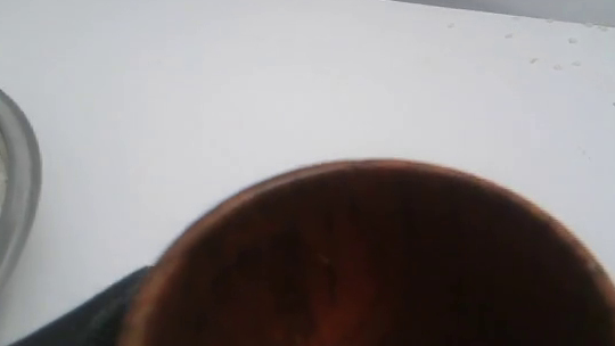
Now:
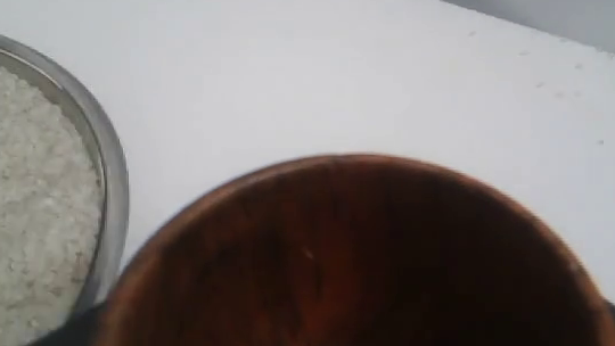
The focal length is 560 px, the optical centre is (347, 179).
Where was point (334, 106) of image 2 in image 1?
[303, 105]
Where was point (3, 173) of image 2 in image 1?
out of view
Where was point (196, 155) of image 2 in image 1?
[145, 167]
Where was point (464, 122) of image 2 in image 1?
[452, 105]
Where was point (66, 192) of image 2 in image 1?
out of view
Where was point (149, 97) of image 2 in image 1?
[93, 118]
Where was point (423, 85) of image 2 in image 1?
[402, 76]
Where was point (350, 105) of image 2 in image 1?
[321, 102]
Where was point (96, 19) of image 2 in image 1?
[40, 55]
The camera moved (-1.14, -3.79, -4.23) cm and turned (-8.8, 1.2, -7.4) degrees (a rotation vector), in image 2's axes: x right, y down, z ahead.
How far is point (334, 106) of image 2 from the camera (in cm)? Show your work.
Same point in image 1: (303, 105)
Lens distortion: small
With the camera's turn undone = (303, 105) rotated by (8.8, -1.2, 7.4) degrees = (305, 9)
Shift in y = 9 - 106 = -97 px
Pixels from centre = 9 - 179 = -170 px
Depth = (focal length · move down - pixels from centre · move ahead) / shift = (560 · (-3.79) - (-170) · (-4.23)) / (-97) = (-2122.4 - 719.1) / (-97) = -2841.5 / (-97) = 29.3 cm
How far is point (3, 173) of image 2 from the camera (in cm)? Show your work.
Same point in image 1: out of view, so can't triangulate
Depth by eye ≈ 21.3 cm
